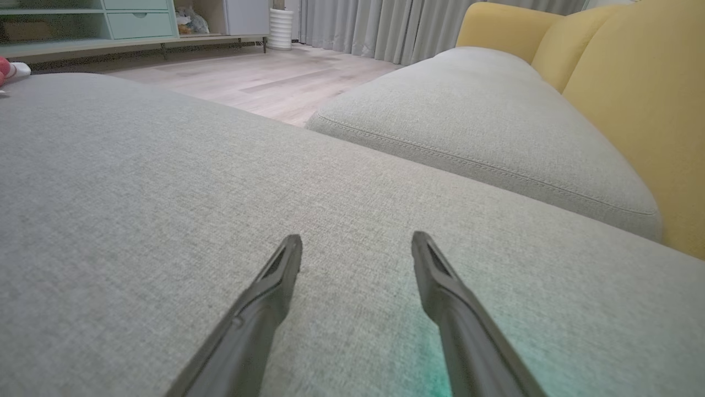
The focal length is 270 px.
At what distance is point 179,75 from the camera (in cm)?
174.2

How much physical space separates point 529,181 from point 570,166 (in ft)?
0.227

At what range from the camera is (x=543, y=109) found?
590mm

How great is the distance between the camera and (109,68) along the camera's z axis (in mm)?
1713

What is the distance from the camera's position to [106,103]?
0.821ft

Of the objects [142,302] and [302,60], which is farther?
[302,60]

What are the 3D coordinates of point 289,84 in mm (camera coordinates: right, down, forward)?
(-438, -950, 1890)

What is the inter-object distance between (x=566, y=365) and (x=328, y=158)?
0.183m

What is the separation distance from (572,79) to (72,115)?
147.7cm

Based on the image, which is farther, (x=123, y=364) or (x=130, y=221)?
(x=130, y=221)

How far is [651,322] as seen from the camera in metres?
0.122

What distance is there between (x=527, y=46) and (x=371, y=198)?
8.608ft

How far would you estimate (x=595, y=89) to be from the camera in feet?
2.601

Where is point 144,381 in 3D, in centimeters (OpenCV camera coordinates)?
(-6.0, 4.6, 7.6)

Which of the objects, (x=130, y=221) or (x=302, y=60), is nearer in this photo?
(x=130, y=221)

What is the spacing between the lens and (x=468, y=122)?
428 millimetres

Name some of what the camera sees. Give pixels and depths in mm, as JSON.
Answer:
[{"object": "white ribbed bin", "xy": [281, 27], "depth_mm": 2829}, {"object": "floor", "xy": [265, 78], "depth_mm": 1948}]

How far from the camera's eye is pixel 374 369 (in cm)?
8.7
